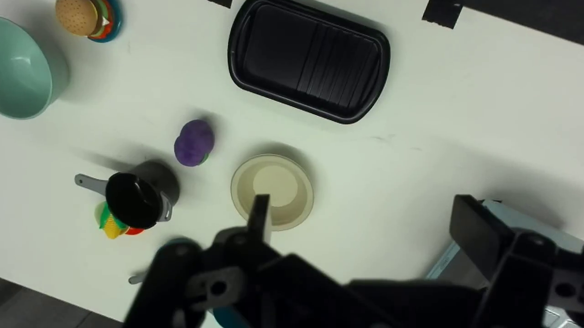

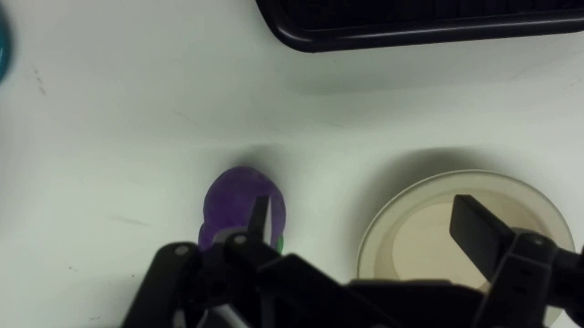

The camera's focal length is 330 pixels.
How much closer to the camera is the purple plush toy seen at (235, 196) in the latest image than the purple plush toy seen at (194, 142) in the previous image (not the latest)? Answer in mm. 338 millimeters
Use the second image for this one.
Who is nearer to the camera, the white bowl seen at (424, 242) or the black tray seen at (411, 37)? The black tray
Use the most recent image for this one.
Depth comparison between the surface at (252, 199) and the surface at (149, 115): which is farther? The surface at (149, 115)
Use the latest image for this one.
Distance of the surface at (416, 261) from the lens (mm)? 286 millimeters
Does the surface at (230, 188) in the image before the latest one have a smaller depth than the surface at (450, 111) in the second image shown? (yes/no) No
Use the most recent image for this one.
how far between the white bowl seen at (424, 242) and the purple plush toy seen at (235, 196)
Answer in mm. 163 millimeters
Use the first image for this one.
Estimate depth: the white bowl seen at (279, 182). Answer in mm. 644 millimeters
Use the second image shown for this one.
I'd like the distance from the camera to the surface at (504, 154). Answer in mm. 265 millimeters
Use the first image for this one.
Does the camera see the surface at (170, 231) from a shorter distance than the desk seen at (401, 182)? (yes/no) No
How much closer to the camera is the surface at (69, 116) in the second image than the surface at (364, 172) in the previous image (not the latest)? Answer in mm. 340 millimeters
